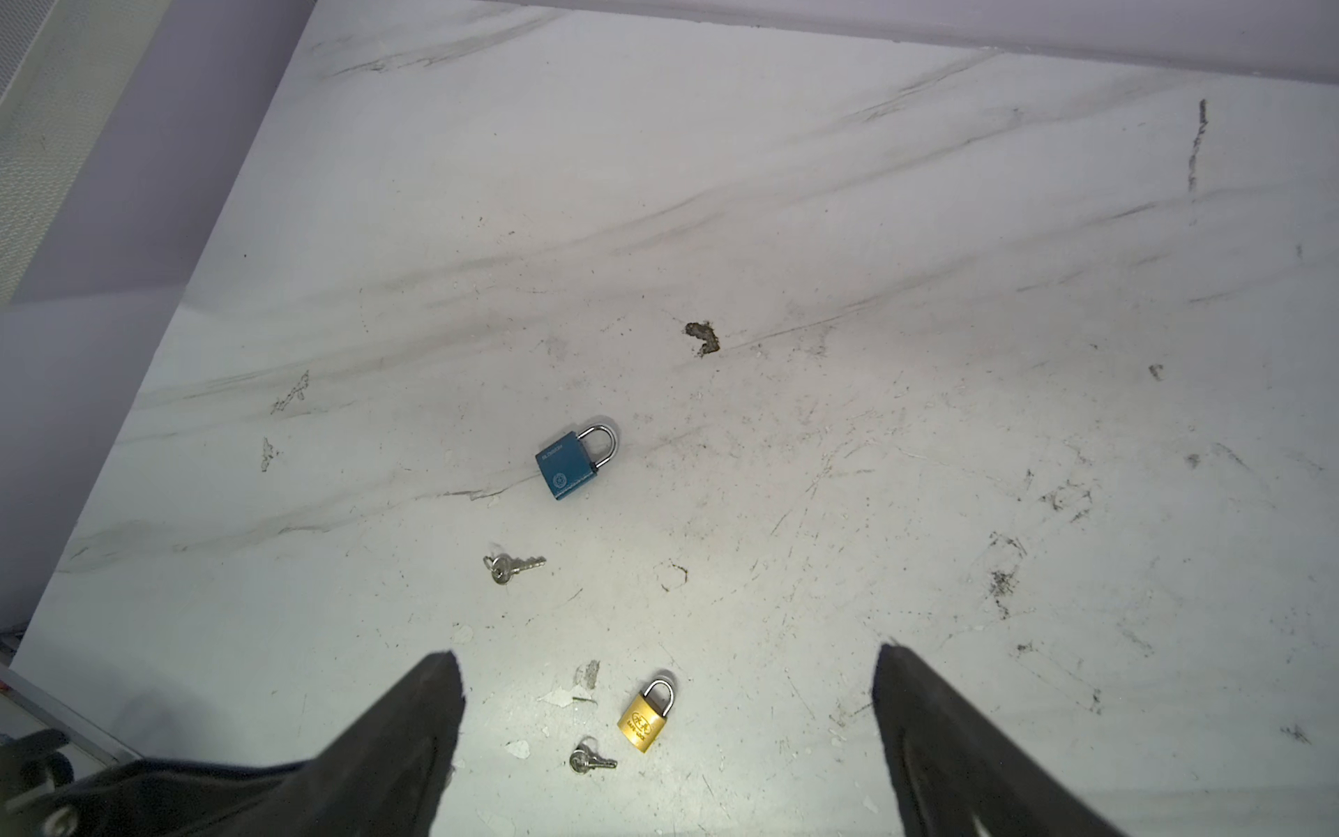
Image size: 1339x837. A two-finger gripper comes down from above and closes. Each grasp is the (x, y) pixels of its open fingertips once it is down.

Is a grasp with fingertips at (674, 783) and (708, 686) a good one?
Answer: No

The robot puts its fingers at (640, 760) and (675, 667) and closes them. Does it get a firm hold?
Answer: Yes

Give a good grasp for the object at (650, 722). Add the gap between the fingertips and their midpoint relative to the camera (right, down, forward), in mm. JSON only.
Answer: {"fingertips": [[626, 681], [678, 737]], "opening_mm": 47, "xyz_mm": [-6, 193, 319]}

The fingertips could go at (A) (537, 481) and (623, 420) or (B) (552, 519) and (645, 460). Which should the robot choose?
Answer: A

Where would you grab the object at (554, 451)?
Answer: [[566, 424], [600, 492]]

